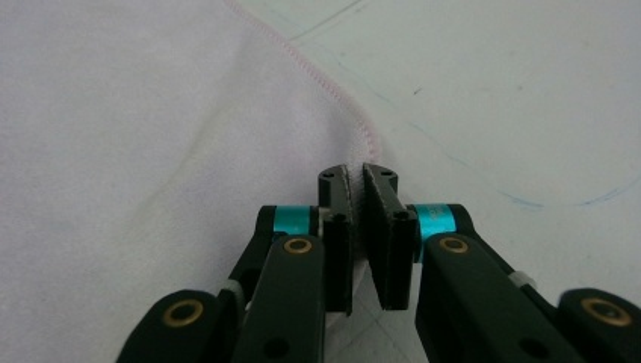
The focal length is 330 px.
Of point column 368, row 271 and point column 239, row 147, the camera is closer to point column 368, row 271.
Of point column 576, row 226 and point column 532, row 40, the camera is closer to point column 576, row 226.
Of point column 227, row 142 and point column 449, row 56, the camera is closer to point column 227, row 142.
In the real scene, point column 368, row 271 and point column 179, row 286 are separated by 6 cm, point to point.
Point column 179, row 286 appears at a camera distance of 10 cm.
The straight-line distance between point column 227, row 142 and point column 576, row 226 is 13 cm.
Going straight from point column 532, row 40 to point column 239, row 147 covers 14 cm.
